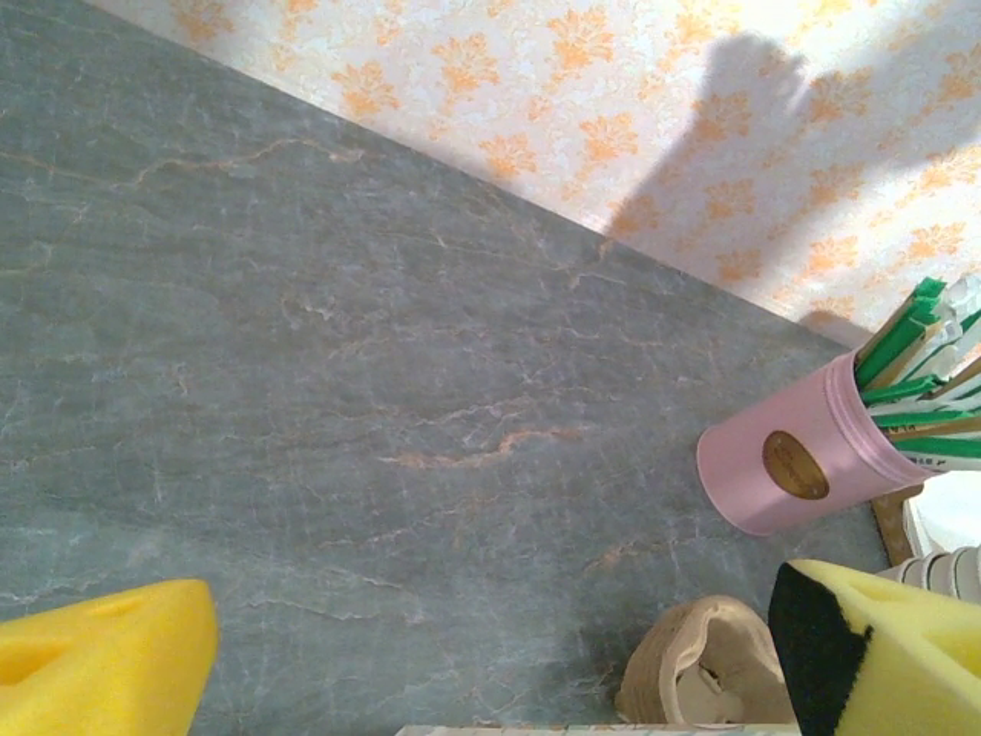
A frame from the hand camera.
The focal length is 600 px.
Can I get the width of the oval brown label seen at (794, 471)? 1.4 in wide.
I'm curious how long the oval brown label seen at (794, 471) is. Estimated 2.2 in.
